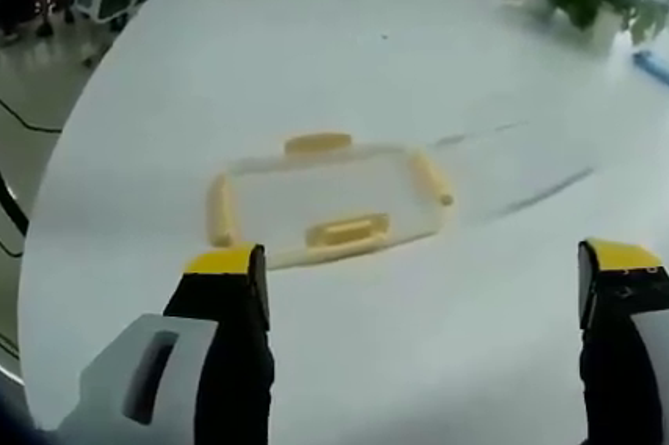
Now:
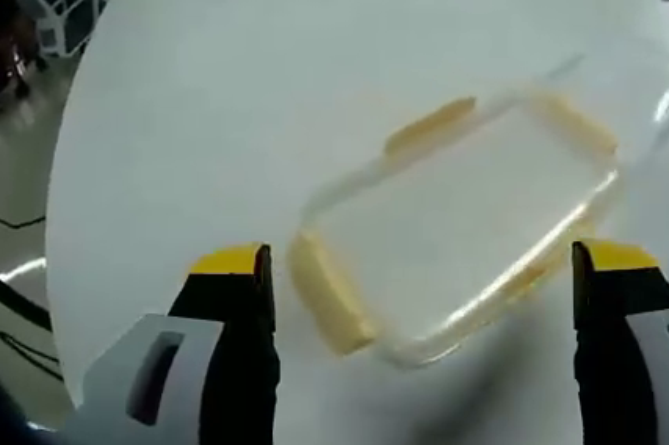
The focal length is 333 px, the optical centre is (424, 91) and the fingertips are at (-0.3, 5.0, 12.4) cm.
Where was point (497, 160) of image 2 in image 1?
[354, 182]
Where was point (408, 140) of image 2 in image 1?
[299, 150]
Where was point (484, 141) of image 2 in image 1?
[352, 170]
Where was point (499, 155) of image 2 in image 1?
[357, 180]
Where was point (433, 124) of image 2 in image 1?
[316, 145]
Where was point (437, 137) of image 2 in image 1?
[320, 156]
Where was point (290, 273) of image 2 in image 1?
[206, 195]
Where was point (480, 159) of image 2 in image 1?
[343, 177]
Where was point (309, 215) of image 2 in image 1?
[226, 173]
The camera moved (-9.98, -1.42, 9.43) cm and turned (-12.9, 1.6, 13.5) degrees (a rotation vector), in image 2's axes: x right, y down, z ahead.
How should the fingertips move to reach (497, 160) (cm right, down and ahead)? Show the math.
Match in image 1: (354, 182)
Lens distortion: small
With the camera's turn undone = (354, 182) rotated by (12.9, -1.6, -13.5) degrees = (361, 120)
Parallax in x = 361 − 497 = -136 px
Pixels from centre = 361 − 424 = -63 px
Depth = (focal length × move right − pixels from centre × move ahead) ÷ parallax = (333 × (-9.98) − (-63) × 9.43) ÷ (-136) = (-3323.34 − (-594.09)) ÷ (-136) = -2729.25 ÷ (-136) = 20.1 cm
Right of the camera ≈ 4.6 cm
Down from the camera ≈ 4.3 cm
Offset = (right, down, depth) − fingertips = (4.6, 4.3, 20.1) − (-0.3, 5.0, 12.4) = (4.9, -0.7, 7.7) cm
If I closed now, would that point be between the fingertips? no
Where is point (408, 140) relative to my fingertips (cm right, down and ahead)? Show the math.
Match in image 1: (299, 150)
Lens distortion: too large to triangulate
Depth by eye ≈ 17.7 cm
Right of the camera = (x − centre x) × depth ÷ focal length = (408 − 424) × 17.7 ÷ 333 = -0.9 cm
Down from the camera = (y − centre y) × depth ÷ focal length = (140 − 91) × 17.7 ÷ 333 = 2.6 cm
Offset = (right, down, depth) − fingertips = (-0.9, 2.6, 17.7) − (-0.3, 5.0, 12.4) = (-0.6, -2.4, 5.3) cm
If I closed now, would that point be between the fingertips? no
